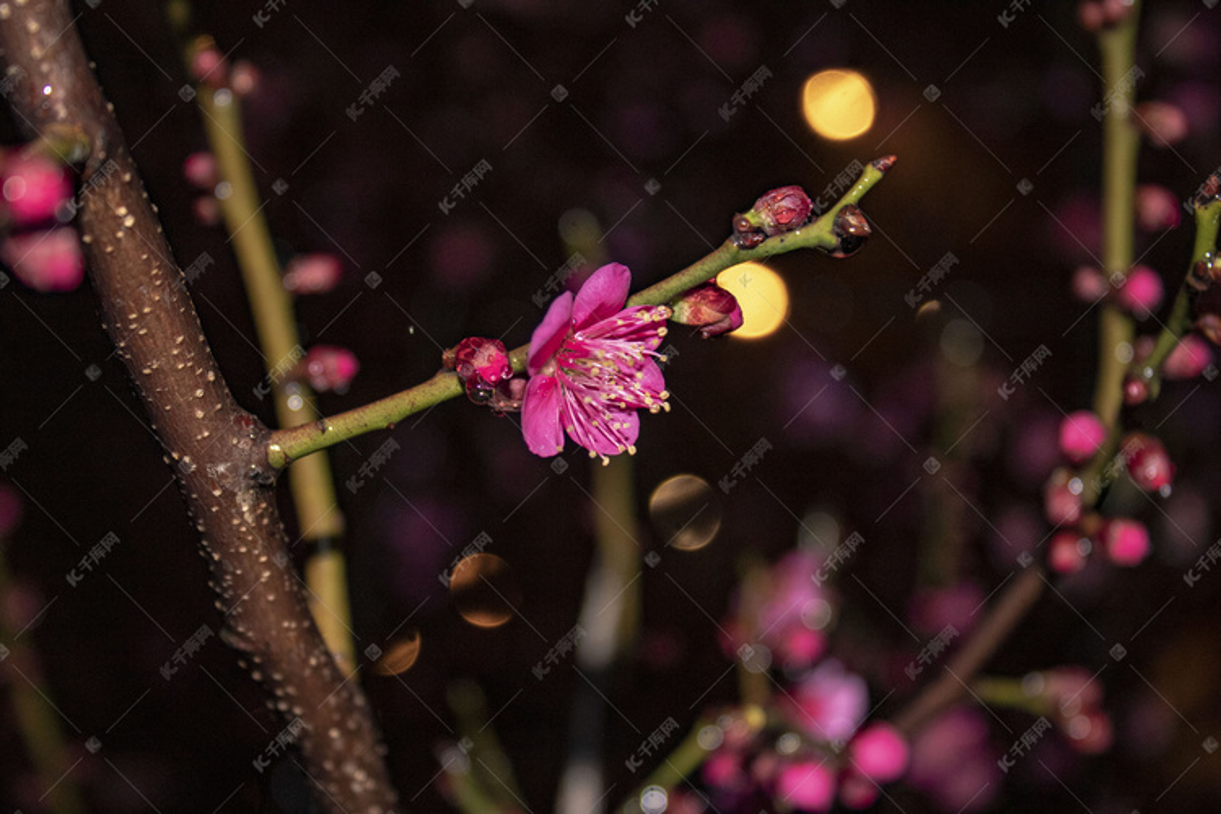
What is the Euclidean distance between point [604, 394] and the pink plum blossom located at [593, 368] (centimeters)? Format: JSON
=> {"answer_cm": 0.5}
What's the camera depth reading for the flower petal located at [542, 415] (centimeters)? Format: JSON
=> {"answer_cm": 10.6}
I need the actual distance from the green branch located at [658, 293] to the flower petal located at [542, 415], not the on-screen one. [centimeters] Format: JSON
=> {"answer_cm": 2.5}
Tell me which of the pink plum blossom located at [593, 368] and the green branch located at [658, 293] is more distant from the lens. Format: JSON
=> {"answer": "pink plum blossom"}
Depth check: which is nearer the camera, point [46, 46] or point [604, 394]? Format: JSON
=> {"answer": "point [46, 46]"}
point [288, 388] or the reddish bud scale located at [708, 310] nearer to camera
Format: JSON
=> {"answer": "reddish bud scale located at [708, 310]"}
